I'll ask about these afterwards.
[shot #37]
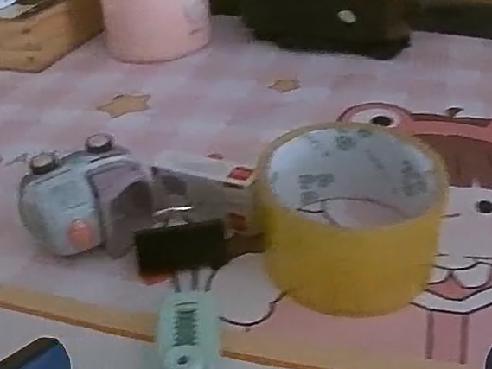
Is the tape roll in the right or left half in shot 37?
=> Right.
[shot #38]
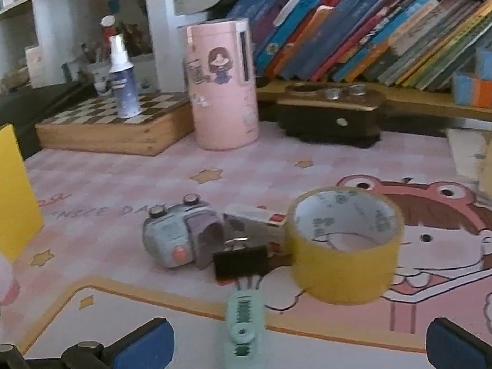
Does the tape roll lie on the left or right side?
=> Right.
